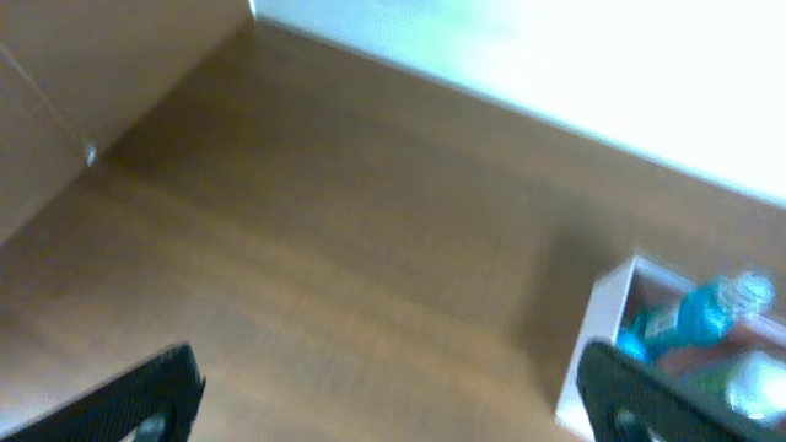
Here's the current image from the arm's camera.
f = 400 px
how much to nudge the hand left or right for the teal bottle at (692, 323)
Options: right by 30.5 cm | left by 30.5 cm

right by 30.5 cm

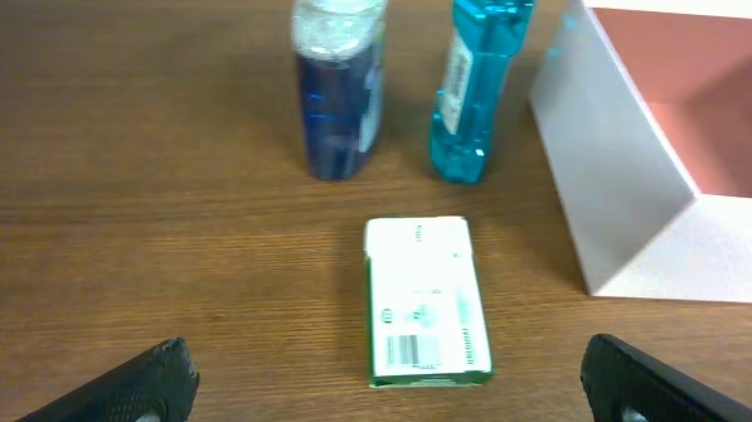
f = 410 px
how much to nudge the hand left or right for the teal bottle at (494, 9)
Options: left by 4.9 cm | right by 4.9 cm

right by 4.9 cm

